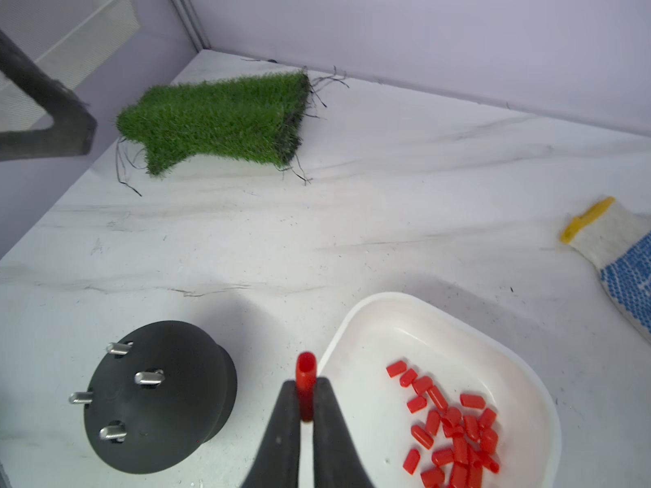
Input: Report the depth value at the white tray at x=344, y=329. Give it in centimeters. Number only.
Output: 25.0
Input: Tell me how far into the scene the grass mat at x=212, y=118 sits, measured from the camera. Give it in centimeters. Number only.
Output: 41.1
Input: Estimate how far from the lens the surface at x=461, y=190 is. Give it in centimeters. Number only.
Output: 36.7
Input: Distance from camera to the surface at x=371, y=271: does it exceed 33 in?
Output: No.
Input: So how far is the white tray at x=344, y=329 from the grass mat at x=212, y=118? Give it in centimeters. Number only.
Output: 35.8
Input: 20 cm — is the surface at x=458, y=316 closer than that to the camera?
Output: No.
